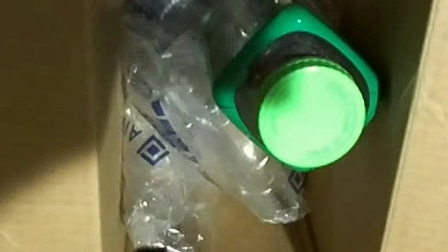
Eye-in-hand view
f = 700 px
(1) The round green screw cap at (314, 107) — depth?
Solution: It's roughly 36.8 cm from the lens.
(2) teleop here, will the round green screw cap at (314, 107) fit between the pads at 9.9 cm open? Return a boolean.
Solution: True
